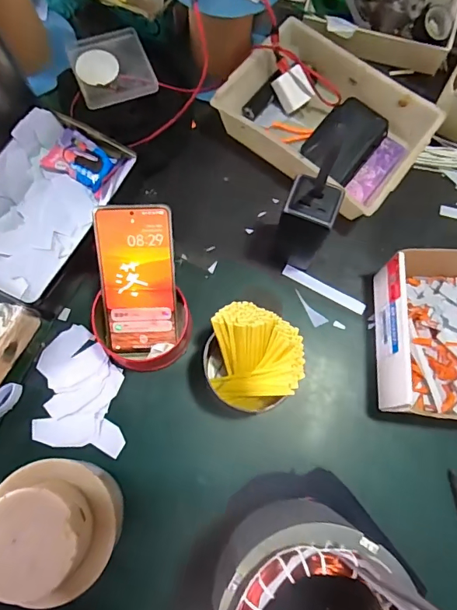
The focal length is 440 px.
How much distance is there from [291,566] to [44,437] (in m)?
0.315

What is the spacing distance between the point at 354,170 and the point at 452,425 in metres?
0.332

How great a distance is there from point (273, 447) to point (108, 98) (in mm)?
481

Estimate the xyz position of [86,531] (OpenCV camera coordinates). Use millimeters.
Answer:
(-121, 192, 372)

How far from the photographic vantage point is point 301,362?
1.444 ft

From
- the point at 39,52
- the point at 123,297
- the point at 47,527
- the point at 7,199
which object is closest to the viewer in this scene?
the point at 47,527

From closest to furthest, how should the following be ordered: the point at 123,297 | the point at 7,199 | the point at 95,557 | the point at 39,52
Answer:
the point at 95,557 < the point at 123,297 < the point at 7,199 < the point at 39,52

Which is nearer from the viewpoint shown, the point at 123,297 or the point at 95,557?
the point at 95,557

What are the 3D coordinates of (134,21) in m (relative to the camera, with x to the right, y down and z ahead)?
(-0.123, -0.370, 0.571)

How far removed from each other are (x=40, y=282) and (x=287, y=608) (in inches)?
17.35

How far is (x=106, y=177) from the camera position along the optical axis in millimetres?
534

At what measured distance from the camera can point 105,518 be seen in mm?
381

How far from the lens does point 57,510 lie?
335mm

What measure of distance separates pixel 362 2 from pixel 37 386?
0.672m

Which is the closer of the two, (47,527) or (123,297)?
(47,527)

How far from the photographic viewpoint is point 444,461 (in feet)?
1.608

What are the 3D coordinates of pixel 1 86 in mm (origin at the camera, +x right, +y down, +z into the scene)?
(-265, -255, 511)

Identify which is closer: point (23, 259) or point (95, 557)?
point (95, 557)

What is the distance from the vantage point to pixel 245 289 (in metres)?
0.551

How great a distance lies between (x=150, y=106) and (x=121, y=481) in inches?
18.18

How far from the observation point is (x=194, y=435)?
49.7 cm

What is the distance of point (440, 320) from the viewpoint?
20.04 inches

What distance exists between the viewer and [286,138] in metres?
0.597
